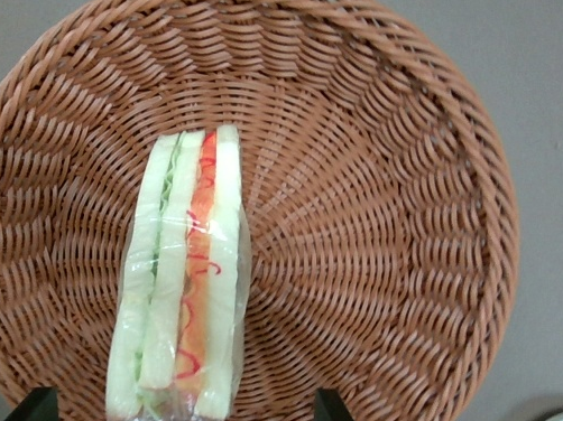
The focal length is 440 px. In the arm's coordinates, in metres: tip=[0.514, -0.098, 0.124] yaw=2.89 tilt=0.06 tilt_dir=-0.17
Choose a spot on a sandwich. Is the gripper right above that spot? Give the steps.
Sandwich: at (183, 290)
Spot straight below the gripper: (190, 394)
Offset right in the picture ≈ -0.005 m
Offset up in the picture ≈ 0.035 m
Picture right, in the arm's axes = (cos(yaw), sin(yaw)) = (cos(2.89), sin(2.89)) = (-0.969, 0.249)
Picture up, in the arm's axes = (-sin(yaw), cos(yaw)) = (-0.249, -0.969)
Move = offset right * picture right + offset up * picture up = -0.005 * (-0.969, 0.249) + 0.035 * (-0.249, -0.969) = (-0.004, -0.035) m
Target = tip + move = (0.514, -0.098) + (-0.004, -0.035) = (0.510, -0.133) m
Length of the move = sqrt((-0.004)^2 + (-0.035)^2) = 0.035 m
Lined up (within 0.02 m)? 0.035 >= 0.02, so no
